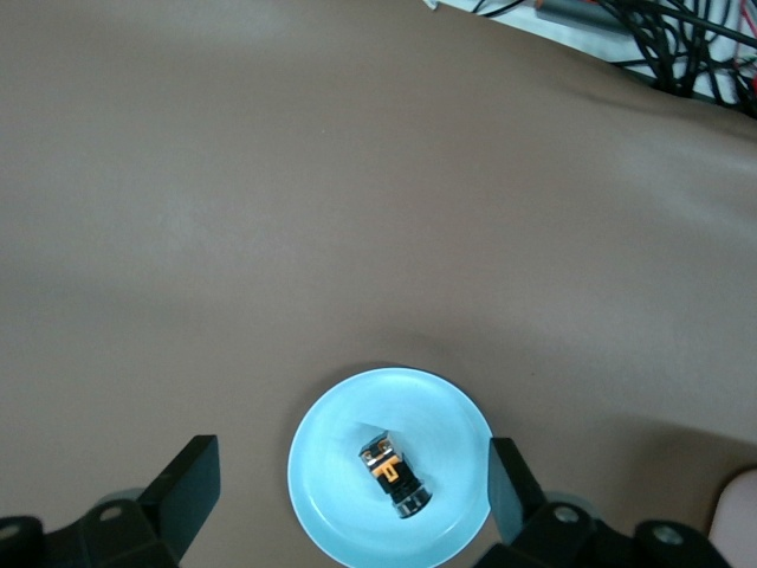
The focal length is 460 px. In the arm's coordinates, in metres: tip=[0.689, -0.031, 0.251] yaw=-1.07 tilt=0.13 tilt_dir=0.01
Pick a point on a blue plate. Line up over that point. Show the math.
Blue plate: pixel (343, 509)
Where the gripper would land: (355, 364)
Offset right in the picture: about -0.013 m
Offset up in the picture: about -0.132 m
Picture right, in the arm's axes = (cos(yaw), sin(yaw)) = (cos(-1.07), sin(-1.07)) = (0.480, -0.877)
Picture up, in the arm's axes = (-sin(yaw), cos(yaw)) = (0.877, 0.480)
Move = offset right * picture right + offset up * picture up = -0.013 * (0.480, -0.877) + (-0.132) * (0.877, 0.480) = (-0.122, -0.052) m
Goal = tip + move = (0.689, -0.031) + (-0.122, -0.052) = (0.567, -0.083) m
Distance to move = sqrt((-0.122)^2 + (-0.052)^2) = 0.133 m
Already lined up (within 0.02 m)? 0.133 >= 0.02, so no
